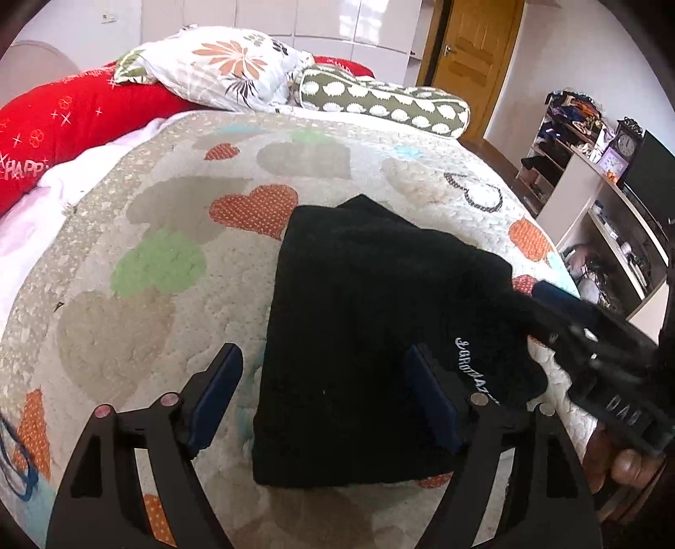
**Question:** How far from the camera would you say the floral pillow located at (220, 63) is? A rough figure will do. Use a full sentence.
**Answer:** The distance from the camera to the floral pillow located at (220, 63) is 0.38 m.

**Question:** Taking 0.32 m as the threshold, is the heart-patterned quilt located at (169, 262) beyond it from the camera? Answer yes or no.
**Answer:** no

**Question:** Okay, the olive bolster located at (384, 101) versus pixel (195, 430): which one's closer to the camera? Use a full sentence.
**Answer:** In the depth comparison of the olive bolster located at (384, 101) and pixel (195, 430), the closer one is pixel (195, 430).

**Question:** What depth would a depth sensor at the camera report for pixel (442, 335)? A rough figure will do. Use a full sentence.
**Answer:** The z-distance from the camera to pixel (442, 335) is 0.14 m.

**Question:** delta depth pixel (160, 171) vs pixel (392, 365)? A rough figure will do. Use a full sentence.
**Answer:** The range offset of pixel (160, 171) beyond pixel (392, 365) is 0.16 m.

